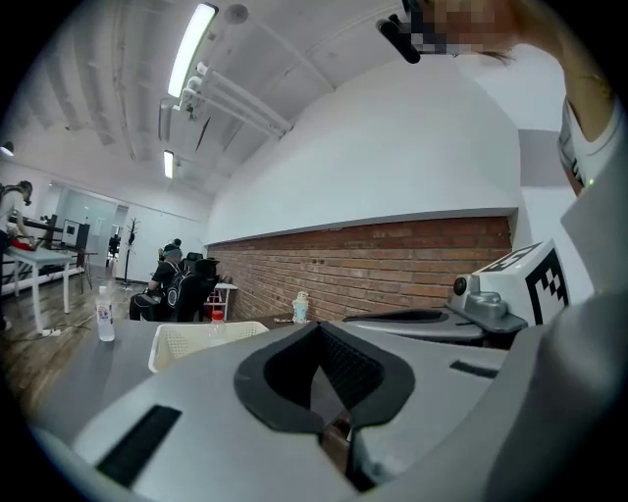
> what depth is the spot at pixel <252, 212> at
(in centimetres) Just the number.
173.6
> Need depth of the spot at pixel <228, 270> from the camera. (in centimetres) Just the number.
235.8
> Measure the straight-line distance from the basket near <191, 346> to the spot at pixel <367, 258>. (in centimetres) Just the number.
91.9
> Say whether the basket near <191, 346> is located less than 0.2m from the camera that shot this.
No.
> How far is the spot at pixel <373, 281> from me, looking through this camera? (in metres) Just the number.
0.799
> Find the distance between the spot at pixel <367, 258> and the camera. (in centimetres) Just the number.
84.7
